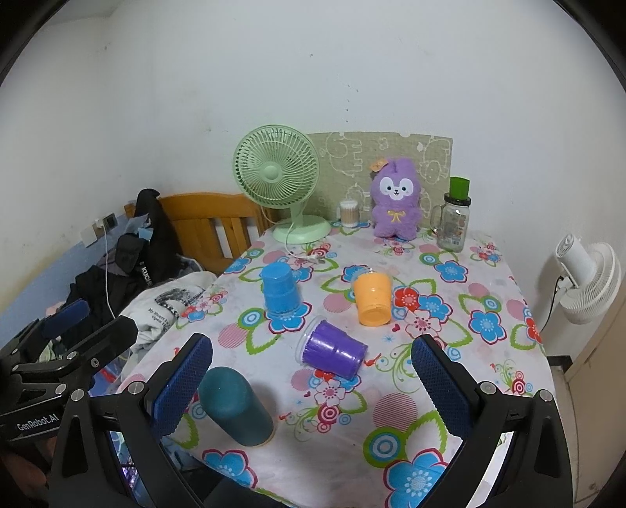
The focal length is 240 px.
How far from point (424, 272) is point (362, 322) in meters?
0.22

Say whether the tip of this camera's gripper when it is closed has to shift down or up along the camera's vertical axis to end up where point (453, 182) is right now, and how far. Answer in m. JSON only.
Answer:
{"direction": "up", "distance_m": 0.240}

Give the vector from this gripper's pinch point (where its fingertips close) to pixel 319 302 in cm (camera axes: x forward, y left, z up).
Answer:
(32.6, -1.5, -3.0)

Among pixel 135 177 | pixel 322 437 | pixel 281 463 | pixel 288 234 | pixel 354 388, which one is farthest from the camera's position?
pixel 135 177

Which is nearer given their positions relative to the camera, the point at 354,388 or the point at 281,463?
the point at 281,463

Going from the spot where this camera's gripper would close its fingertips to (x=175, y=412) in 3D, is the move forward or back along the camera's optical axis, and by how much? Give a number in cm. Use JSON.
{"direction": "back", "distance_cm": 6.1}

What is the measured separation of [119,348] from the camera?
9.9 centimetres

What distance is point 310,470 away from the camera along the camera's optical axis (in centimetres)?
20.3

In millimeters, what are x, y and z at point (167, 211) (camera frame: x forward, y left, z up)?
(956, 669, 262)

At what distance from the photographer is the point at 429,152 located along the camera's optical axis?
0.57 metres

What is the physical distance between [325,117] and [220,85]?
40.6 cm

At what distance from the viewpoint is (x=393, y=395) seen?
0.908ft

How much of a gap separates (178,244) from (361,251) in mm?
888

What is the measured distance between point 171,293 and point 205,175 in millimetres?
478

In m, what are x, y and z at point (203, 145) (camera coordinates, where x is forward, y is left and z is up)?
(0.768, 0.411, 0.463)

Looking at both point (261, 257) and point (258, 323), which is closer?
point (258, 323)

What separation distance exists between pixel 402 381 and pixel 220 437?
0.26 m

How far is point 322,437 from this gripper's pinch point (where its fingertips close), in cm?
20.4

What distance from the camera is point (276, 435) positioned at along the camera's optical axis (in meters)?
0.25

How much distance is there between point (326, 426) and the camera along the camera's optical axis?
0.25 m

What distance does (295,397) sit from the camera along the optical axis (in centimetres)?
29.3

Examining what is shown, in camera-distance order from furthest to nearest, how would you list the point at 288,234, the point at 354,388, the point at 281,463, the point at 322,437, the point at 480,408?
the point at 288,234 → the point at 354,388 → the point at 322,437 → the point at 281,463 → the point at 480,408

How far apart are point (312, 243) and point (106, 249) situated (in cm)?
108.9

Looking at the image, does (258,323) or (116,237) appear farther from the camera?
(116,237)

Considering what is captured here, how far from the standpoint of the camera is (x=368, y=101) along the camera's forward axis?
54.2cm

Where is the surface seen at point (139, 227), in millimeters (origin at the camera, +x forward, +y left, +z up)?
(942, 830, 195)

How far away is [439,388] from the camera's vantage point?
7.9 cm
